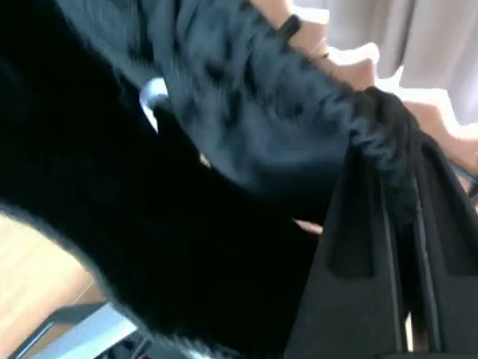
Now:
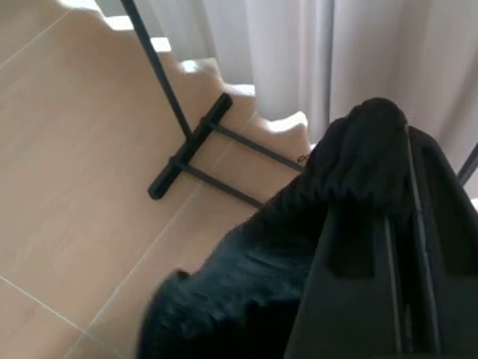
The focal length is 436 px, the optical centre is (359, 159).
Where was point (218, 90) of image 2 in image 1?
[288, 11]
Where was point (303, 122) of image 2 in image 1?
[372, 56]
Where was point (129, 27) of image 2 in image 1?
out of view
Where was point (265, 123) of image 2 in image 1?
[332, 52]
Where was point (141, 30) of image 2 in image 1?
out of view
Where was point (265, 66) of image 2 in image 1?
out of view
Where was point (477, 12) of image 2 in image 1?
out of view
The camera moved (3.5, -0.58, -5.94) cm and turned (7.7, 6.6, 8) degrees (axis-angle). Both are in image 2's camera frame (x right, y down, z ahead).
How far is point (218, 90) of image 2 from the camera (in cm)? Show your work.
In image 1: (288, 11)
Lens distortion: small
Without the rotation = (288, 11) rotated by (-7.7, -6.6, -8) degrees = (223, 85)
Parallax in x = 223 - 218 = 5 px, too small to triangulate
Estimated depth ≈ 148.6 cm
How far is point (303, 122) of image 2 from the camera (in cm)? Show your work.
In image 1: (372, 56)
Lens distortion: small
Without the rotation = (372, 56) rotated by (-7.7, -6.6, -8) degrees = (312, 119)
Parallax in x = 312 - 303 = 9 px, too small to triangulate
Estimated depth ≈ 143.7 cm
